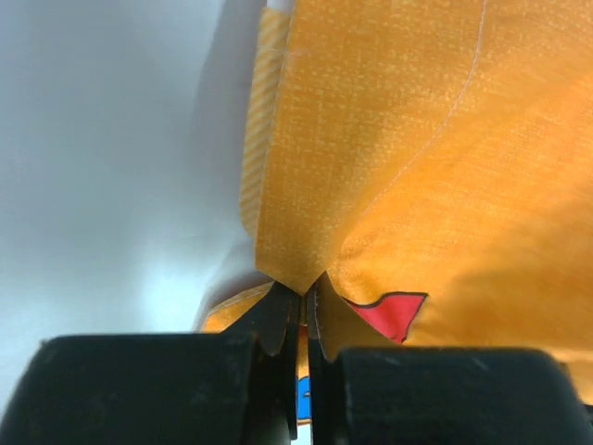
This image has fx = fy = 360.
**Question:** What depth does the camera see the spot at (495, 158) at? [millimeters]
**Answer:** 139 millimetres

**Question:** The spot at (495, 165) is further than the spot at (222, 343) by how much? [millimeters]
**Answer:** 107 millimetres

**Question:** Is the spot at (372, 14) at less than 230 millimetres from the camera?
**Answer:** yes

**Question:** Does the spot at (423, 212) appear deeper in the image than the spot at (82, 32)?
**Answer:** yes

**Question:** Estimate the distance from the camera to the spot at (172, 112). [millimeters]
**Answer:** 103 millimetres

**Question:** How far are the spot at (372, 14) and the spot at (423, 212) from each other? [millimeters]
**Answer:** 79 millimetres

